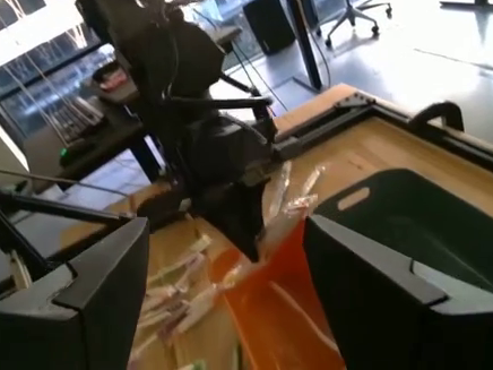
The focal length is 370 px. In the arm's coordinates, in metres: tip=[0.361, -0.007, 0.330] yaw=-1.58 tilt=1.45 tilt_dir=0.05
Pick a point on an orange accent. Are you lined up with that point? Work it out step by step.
Orange accent: at (283, 343)
Spot straight below the gripper: below the picture
Gap right in the picture ≈ -0.061 m
Gap up in the picture ≈ 0.188 m
Picture right, in the arm's axes = (cos(yaw), sin(yaw)) = (cos(-1.58), sin(-1.58)) = (-0.009, -1.000)
Picture up, in the arm's axes = (-sin(yaw), cos(yaw)) = (1.000, -0.009)
Move = gap right * picture right + gap up * picture up = -0.061 * (-0.009, -1.000) + 0.188 * (1.000, -0.009) = (0.189, 0.059) m
Target = tip + move = (0.361, -0.007) + (0.189, 0.059) = (0.550, 0.052) m
Distance to move = sqrt(0.189^2 + 0.059^2) = 0.198 m
Lined up (within 0.02 m)? 0.198 >= 0.02, so no
